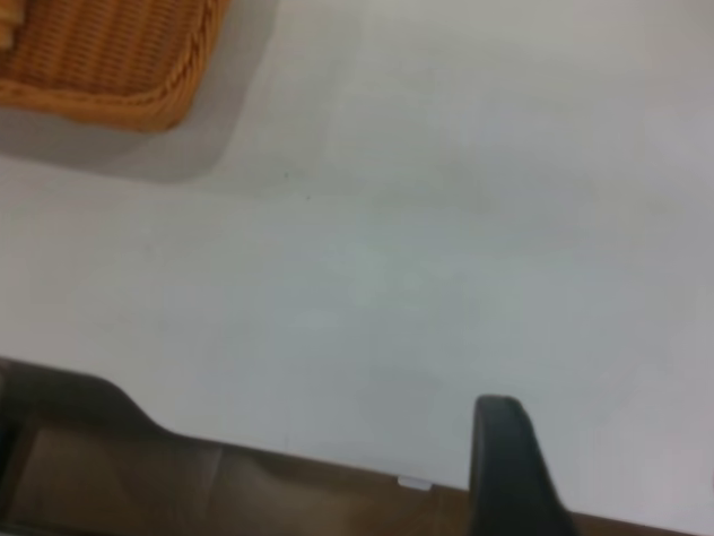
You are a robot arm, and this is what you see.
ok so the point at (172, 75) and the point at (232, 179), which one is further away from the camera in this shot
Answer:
The point at (232, 179)
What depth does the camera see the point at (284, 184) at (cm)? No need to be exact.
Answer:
47 centimeters
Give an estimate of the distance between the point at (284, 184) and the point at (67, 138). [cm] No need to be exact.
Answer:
15 centimeters
